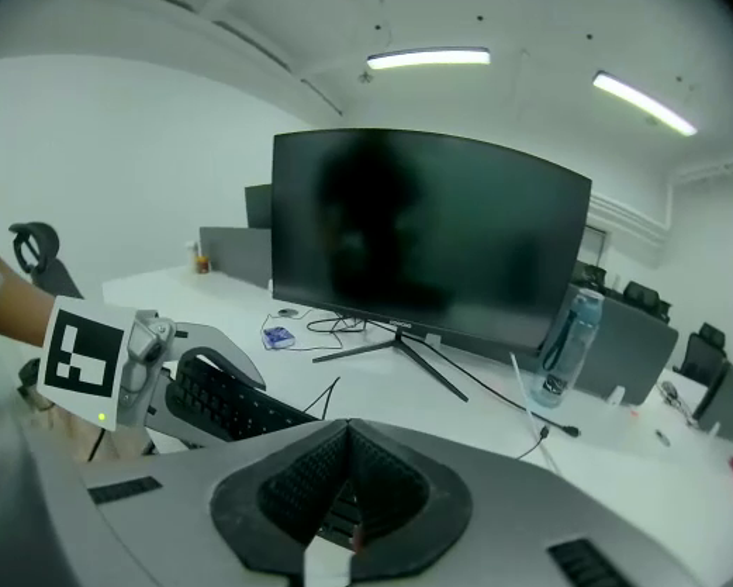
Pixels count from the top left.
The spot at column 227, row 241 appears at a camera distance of 93.2cm.
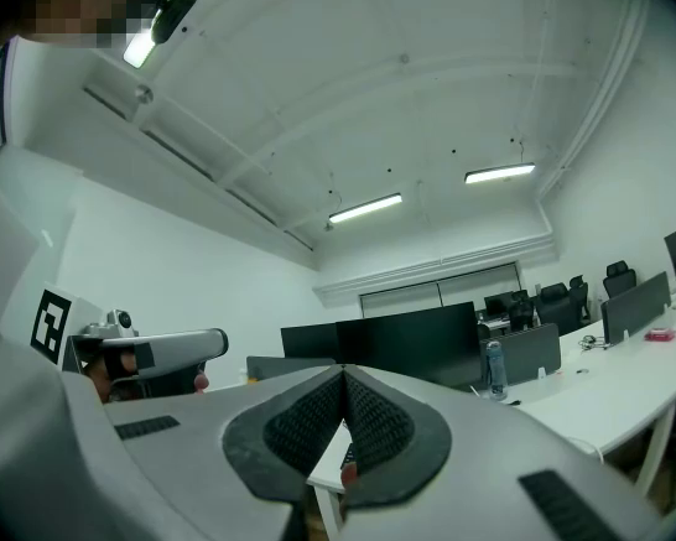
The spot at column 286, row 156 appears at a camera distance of 247.1cm.
